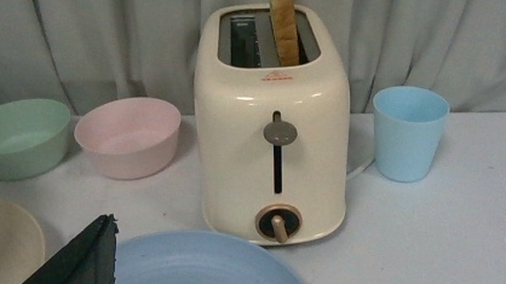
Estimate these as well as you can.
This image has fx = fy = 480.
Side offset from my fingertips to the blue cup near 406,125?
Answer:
Right: 13.6 cm.
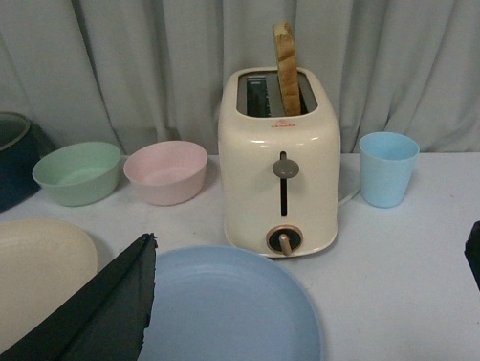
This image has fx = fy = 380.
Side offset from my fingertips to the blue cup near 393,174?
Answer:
Right: 15.0 cm.
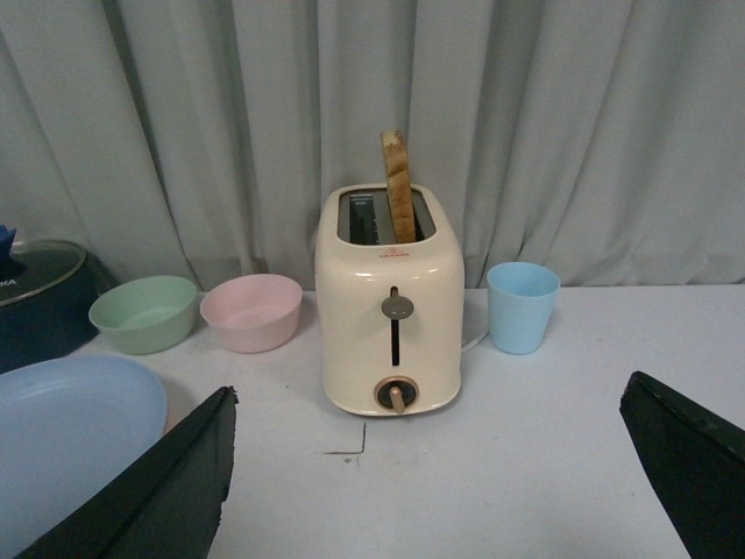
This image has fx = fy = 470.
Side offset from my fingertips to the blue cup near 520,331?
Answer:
Right: 14.6 cm.
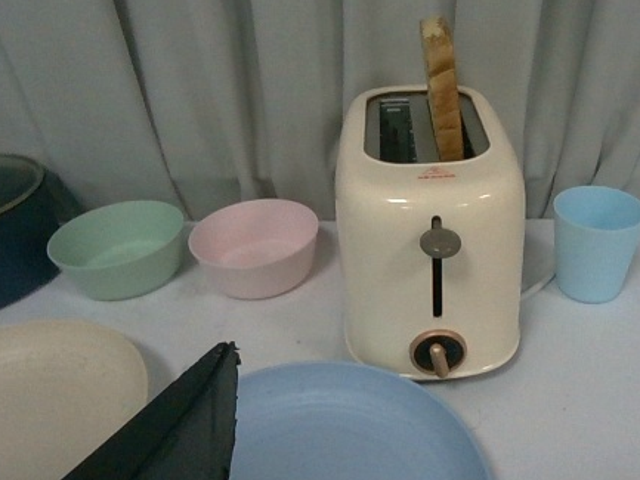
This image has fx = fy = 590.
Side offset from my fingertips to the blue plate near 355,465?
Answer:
Left: 4.1 cm.
